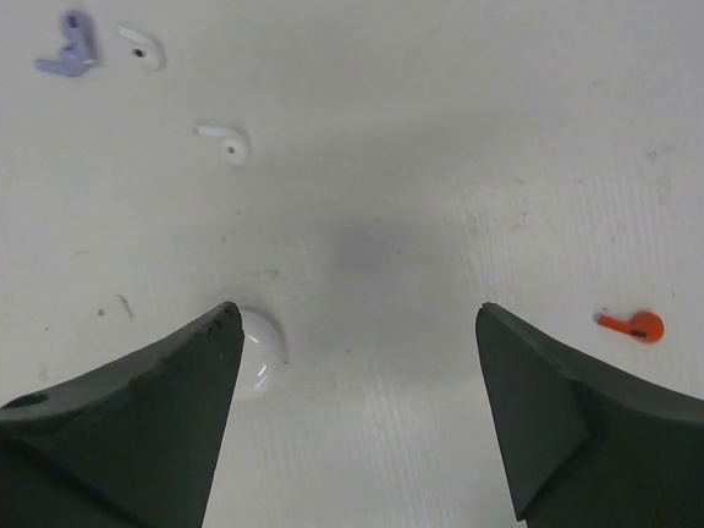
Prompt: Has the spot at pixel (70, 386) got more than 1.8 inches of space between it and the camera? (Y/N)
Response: Y.

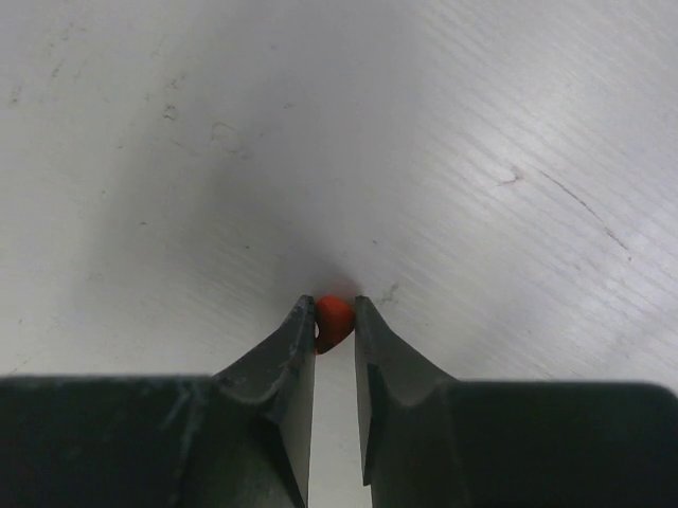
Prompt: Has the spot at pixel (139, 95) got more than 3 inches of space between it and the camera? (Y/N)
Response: Y.

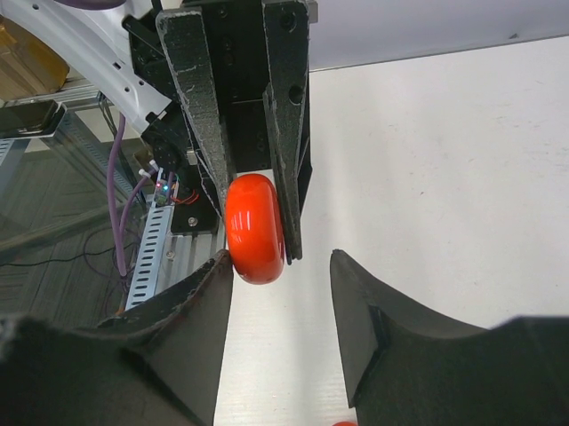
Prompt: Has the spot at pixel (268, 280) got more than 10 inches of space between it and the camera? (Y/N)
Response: N.

